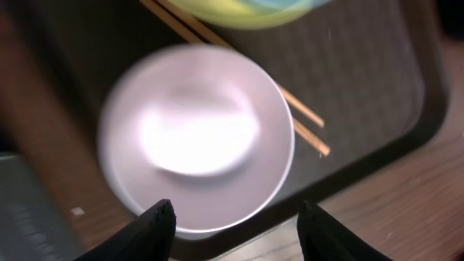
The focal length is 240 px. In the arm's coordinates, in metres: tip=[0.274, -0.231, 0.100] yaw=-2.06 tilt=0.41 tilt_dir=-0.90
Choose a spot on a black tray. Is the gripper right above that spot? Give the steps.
Black tray: at (357, 64)
Going straight down, the gripper lands at: (210, 161)
Error right in the picture ≈ 0.131 m
Error up in the picture ≈ 0.084 m
Picture right, in the arm's axes = (cos(yaw), sin(yaw)) = (cos(-2.06), sin(-2.06)) = (-0.470, -0.883)
Picture up, in the arm's axes = (-sin(yaw), cos(yaw)) = (0.883, -0.470)
Move = error right * picture right + error up * picture up = 0.131 * (-0.470, -0.883) + 0.084 * (0.883, -0.470) = (0.013, -0.155) m
Goal = tip + move = (0.274, -0.231) + (0.013, -0.155) = (0.287, -0.386) m
Length of the move = sqrt(0.013^2 + (-0.155)^2) = 0.156 m
Lined up (within 0.02 m)? 0.156 >= 0.02, so no
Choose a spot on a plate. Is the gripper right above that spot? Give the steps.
Plate: at (197, 134)
Going straight down, the gripper lands at: (210, 161)
Error right in the picture ≈ -0.011 m
Error up in the picture ≈ 0.021 m
Picture right, in the arm's axes = (cos(yaw), sin(yaw)) = (cos(-2.06), sin(-2.06)) = (-0.470, -0.883)
Picture up, in the arm's axes = (-sin(yaw), cos(yaw)) = (0.883, -0.470)
Move = error right * picture right + error up * picture up = -0.011 * (-0.470, -0.883) + 0.021 * (0.883, -0.470) = (0.024, 0.000) m
Goal = tip + move = (0.274, -0.231) + (0.024, 0.000) = (0.298, -0.231) m
Length of the move = sqrt(0.024^2 + 0.000^2) = 0.024 m
Lined up (within 0.02 m)? 0.024 >= 0.02, so no
